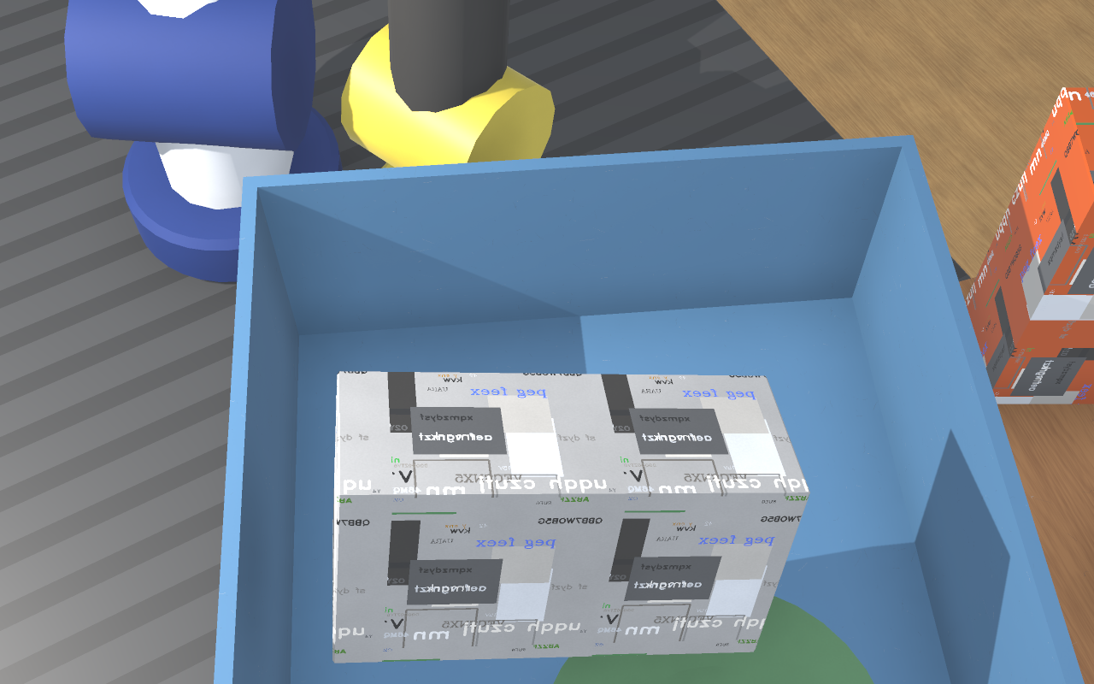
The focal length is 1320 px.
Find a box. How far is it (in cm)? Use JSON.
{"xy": [557, 515], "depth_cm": 46.2}
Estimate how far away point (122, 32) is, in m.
0.595
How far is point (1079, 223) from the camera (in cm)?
54.0
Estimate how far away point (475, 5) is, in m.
0.559
